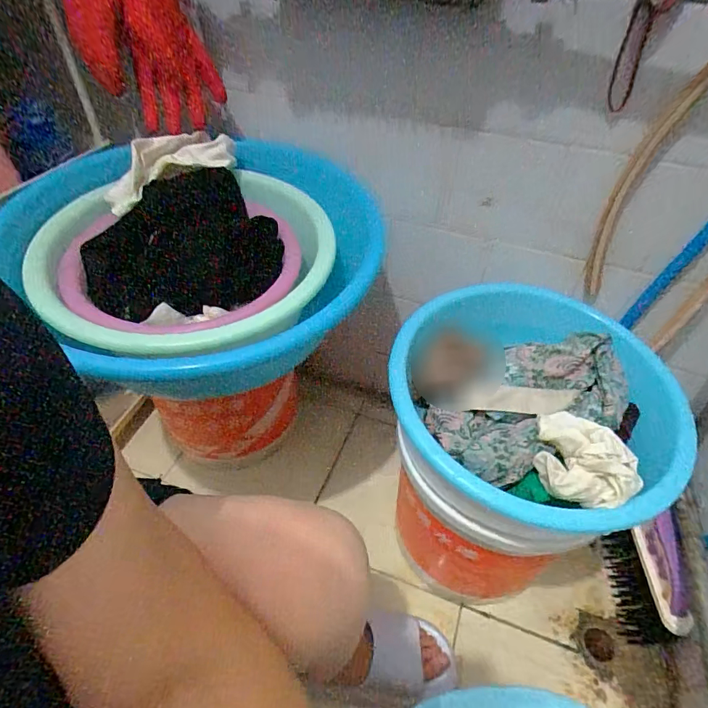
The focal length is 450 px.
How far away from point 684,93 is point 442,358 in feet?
1.268

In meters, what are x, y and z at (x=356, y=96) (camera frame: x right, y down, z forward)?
(0.003, -0.273, 0.476)

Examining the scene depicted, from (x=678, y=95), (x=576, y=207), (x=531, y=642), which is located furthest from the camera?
(x=531, y=642)

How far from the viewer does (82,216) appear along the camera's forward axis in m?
0.559

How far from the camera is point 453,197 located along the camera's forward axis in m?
0.649

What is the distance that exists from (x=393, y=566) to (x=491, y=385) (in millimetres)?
436

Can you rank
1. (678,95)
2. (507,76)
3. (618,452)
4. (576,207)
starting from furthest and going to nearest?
(576,207), (507,76), (678,95), (618,452)

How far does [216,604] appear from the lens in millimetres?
299

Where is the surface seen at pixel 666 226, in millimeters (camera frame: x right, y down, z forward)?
(412, -168, 591)

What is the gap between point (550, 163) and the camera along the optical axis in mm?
590

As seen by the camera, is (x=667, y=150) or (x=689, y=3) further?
(x=667, y=150)

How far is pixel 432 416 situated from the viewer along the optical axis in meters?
0.573

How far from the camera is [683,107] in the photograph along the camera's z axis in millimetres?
499

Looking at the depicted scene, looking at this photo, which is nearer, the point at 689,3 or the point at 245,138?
the point at 689,3

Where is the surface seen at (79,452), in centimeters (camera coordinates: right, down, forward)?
(-15.8, 5.7, 25.9)

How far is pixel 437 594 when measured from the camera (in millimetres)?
754

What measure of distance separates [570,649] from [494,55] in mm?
842

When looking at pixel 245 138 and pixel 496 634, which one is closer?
pixel 245 138

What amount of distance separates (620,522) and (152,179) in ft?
2.202

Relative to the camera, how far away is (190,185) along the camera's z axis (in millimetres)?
603

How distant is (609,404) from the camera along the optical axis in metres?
0.489

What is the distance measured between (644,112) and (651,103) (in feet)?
0.035

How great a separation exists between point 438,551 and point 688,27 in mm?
702
